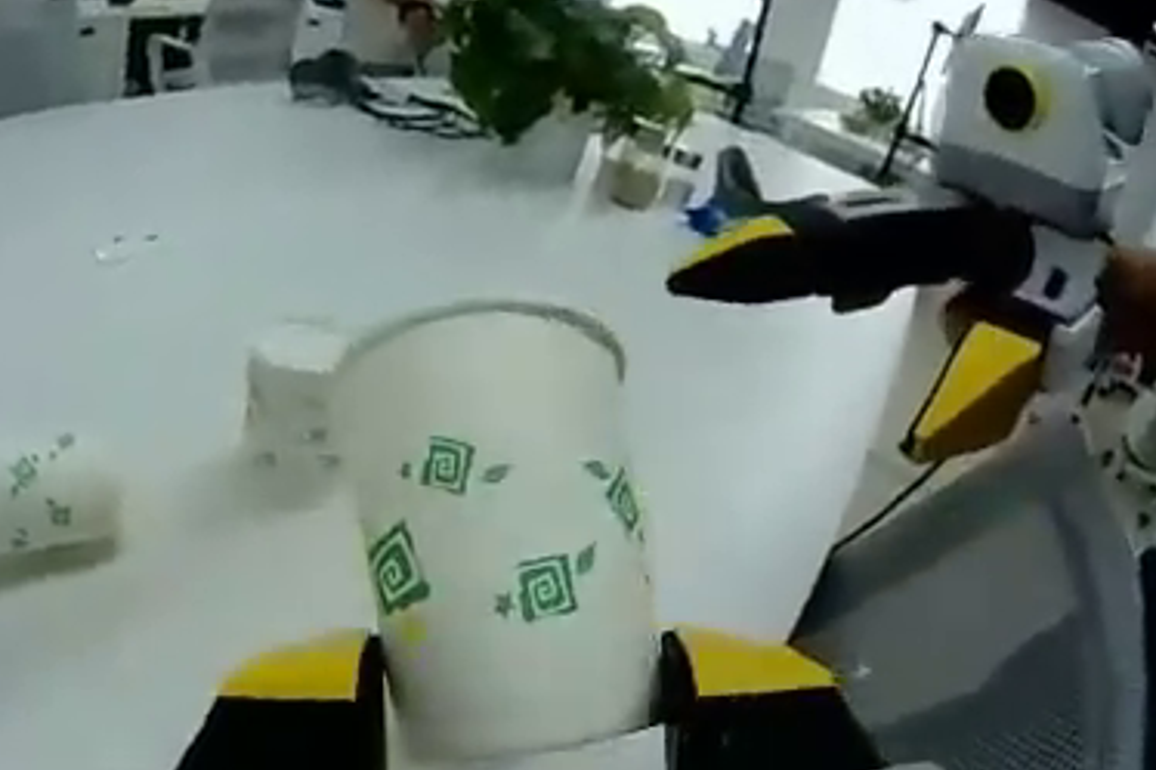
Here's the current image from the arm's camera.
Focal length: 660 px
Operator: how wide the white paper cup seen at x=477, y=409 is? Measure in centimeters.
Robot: My estimate is 5.0 centimeters.
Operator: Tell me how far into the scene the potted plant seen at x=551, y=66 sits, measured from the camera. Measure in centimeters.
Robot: Estimated at 80.2 centimeters.
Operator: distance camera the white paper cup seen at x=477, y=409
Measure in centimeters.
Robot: Somewhere near 11.4 centimeters.
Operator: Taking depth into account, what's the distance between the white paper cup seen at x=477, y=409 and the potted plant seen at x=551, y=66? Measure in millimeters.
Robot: Somewhere around 776 millimeters.
